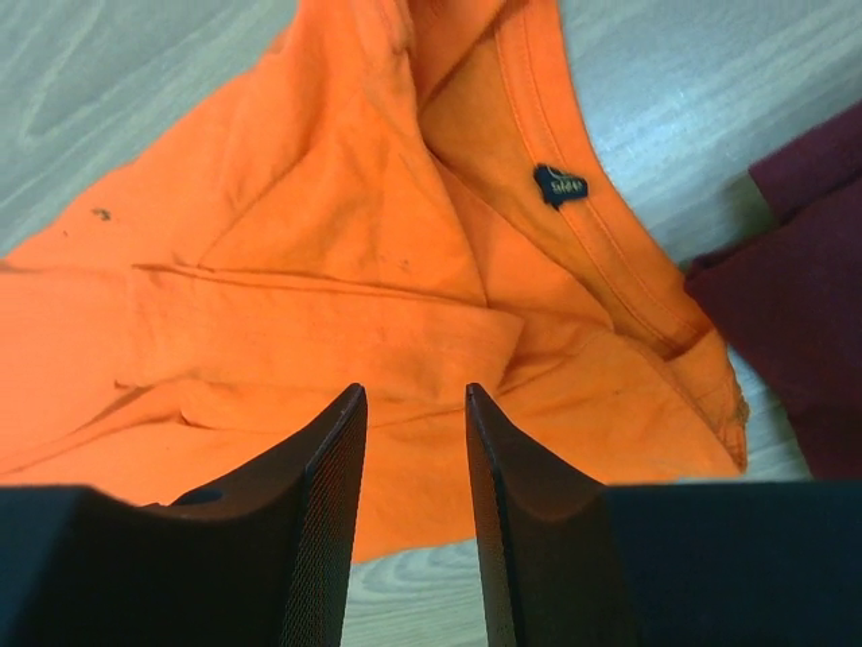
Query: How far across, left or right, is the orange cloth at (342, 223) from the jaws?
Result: Should be 1.1 in to the left.
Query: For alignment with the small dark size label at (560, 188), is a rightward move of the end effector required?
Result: yes
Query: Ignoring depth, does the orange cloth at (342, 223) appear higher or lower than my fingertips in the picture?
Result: In the picture, the orange cloth at (342, 223) appears higher than the fingertips.
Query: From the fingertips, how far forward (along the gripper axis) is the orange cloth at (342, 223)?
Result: Something like 3.2 in.
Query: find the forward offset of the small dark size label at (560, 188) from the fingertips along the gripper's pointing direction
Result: Estimated 3.3 in.
